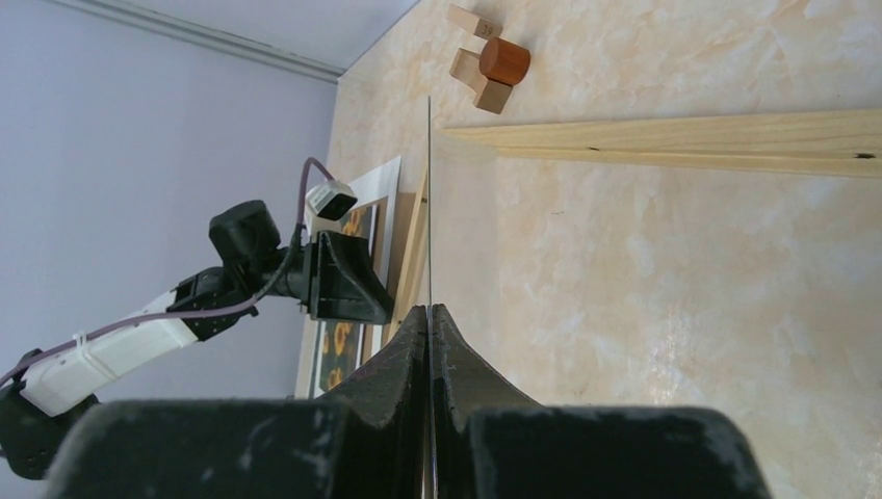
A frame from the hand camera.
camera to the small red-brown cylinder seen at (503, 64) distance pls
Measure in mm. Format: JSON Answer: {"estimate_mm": 346}
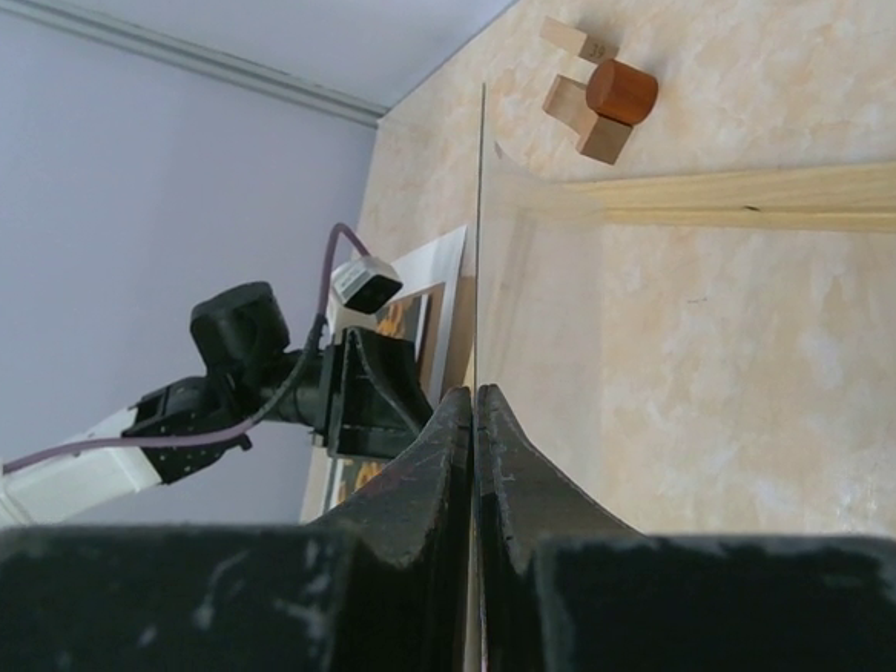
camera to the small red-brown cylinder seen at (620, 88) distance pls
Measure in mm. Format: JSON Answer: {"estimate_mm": 365}
